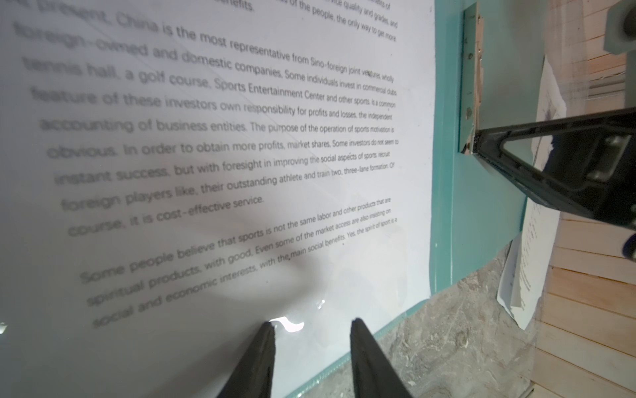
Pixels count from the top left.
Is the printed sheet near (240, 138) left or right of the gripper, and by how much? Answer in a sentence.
The side-to-side move that centers the gripper on the printed sheet near (240, 138) is 2.5 cm left.
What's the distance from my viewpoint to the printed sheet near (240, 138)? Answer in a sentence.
From where the picture was taken, the printed sheet near (240, 138) is about 8.1 cm away.
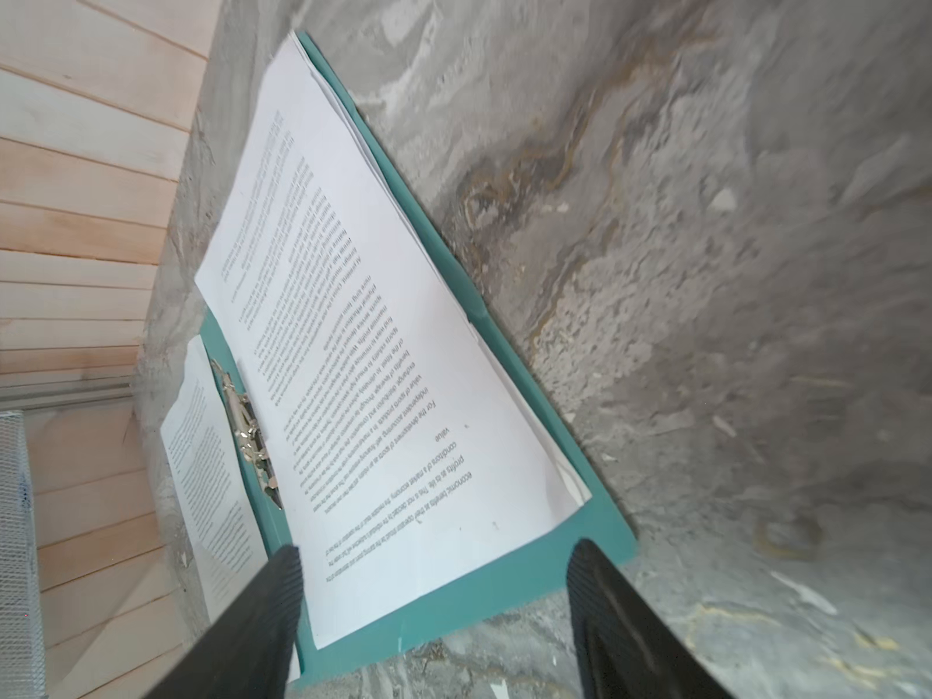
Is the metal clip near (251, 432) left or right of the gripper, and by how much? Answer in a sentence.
The side-to-side move that centers the gripper on the metal clip near (251, 432) is 14.2 cm left.
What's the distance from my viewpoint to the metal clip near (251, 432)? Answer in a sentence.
From where the picture was taken, the metal clip near (251, 432) is about 32.3 cm away.
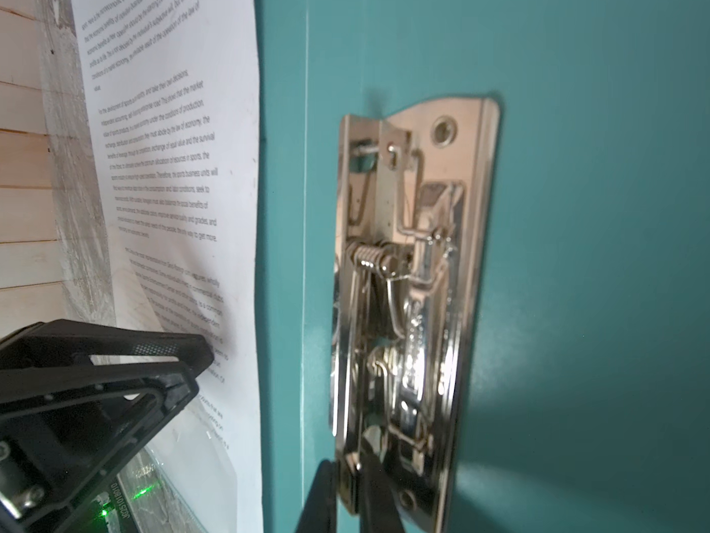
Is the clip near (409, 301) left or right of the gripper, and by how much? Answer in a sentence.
The side-to-side move that centers the gripper on the clip near (409, 301) is 1.8 cm right.
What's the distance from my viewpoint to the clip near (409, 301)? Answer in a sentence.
From where the picture was taken, the clip near (409, 301) is about 8.3 cm away.
